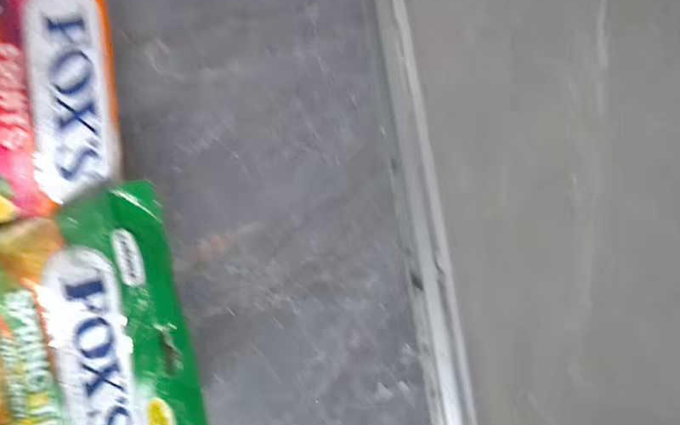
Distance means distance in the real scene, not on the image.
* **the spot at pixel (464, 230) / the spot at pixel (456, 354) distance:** 7.5 cm.
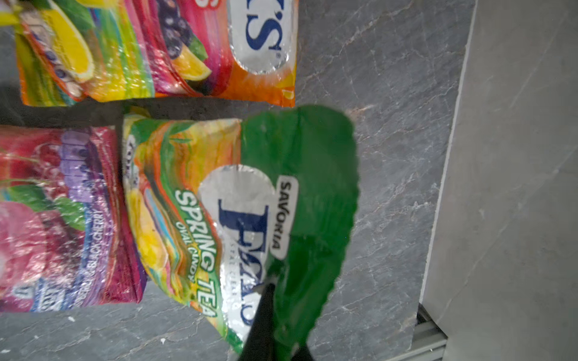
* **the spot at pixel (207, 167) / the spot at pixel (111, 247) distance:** 10.5 cm.
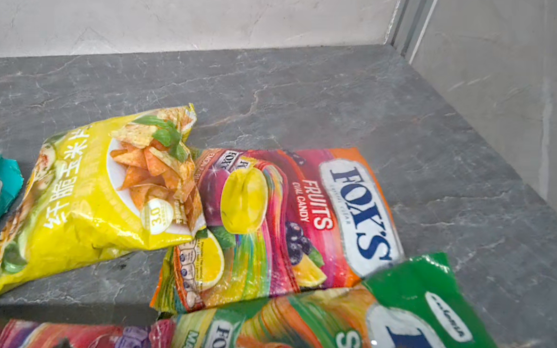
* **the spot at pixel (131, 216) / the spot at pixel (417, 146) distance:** 26.1 cm.
